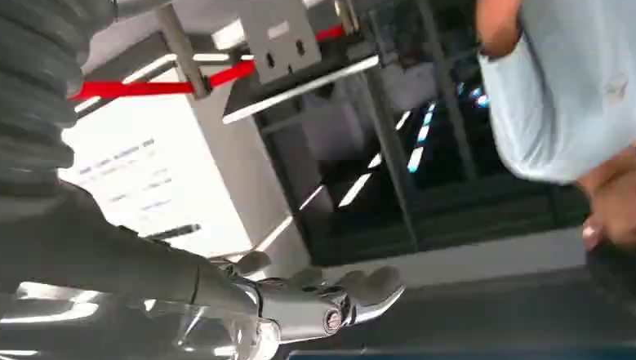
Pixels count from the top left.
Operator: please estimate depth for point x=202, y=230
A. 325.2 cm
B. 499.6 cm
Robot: A
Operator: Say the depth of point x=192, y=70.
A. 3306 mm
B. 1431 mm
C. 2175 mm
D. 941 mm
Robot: B
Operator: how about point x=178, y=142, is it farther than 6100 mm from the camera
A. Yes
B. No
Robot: B
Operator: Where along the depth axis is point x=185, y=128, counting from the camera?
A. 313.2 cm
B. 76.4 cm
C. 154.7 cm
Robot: A
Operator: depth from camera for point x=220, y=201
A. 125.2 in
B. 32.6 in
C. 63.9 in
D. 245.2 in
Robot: A
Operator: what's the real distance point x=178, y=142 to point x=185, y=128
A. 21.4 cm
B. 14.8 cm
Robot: B
